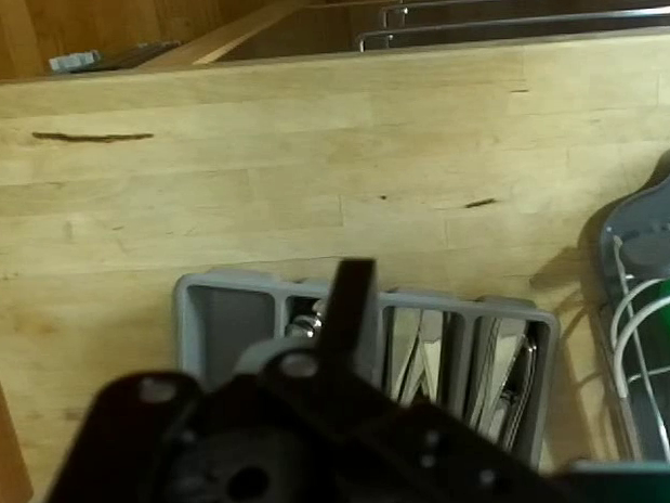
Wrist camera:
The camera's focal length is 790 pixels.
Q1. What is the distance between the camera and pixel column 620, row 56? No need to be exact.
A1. 48 centimetres or so.

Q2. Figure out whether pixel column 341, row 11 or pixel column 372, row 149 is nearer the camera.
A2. Pixel column 372, row 149 is closer to the camera.

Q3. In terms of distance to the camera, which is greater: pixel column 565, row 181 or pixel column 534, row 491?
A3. Pixel column 565, row 181 is deeper.

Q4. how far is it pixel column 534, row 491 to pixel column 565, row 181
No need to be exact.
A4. Approximately 46 centimetres.

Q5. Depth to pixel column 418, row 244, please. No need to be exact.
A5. Looks like 55 centimetres.

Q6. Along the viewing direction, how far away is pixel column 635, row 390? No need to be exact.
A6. Depth: 52 centimetres.

